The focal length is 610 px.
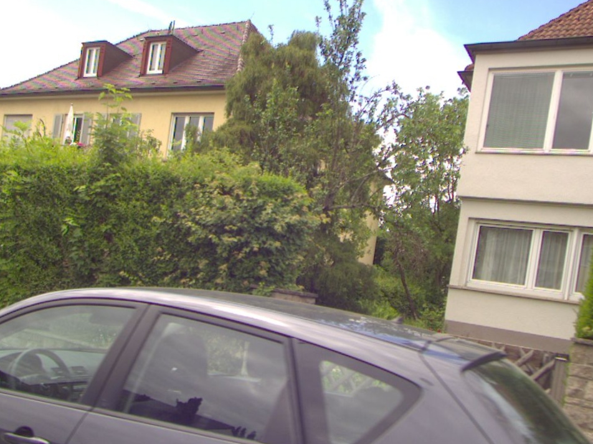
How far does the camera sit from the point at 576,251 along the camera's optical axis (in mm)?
12447

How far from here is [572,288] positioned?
12.4 m

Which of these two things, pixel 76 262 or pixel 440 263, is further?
pixel 440 263

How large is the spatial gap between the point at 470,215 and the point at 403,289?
1119 centimetres

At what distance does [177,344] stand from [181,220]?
4364 mm

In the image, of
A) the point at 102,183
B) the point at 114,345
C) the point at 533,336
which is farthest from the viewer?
the point at 533,336

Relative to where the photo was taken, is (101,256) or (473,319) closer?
(101,256)

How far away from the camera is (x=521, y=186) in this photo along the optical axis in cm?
1291

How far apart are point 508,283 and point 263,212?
8.25 metres

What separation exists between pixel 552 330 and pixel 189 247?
28.2 ft

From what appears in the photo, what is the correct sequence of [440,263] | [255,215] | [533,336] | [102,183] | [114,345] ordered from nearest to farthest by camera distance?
1. [114,345]
2. [255,215]
3. [102,183]
4. [533,336]
5. [440,263]

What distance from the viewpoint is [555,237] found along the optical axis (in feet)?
42.3

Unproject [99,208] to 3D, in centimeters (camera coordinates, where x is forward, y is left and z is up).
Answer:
(732, 238, 15)

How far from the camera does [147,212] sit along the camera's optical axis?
6904 millimetres

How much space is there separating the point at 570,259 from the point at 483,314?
1.96 meters

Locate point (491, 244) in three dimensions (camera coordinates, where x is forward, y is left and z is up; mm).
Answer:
(13438, -4143, -493)

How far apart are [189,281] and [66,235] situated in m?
1.84

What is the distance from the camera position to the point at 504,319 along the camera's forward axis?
1275 cm

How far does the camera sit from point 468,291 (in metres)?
13.2

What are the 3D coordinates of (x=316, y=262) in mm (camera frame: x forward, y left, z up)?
(10170, -307, -645)

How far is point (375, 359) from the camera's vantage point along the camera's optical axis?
6.41 feet

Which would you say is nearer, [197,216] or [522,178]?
[197,216]

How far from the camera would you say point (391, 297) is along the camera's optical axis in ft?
76.0
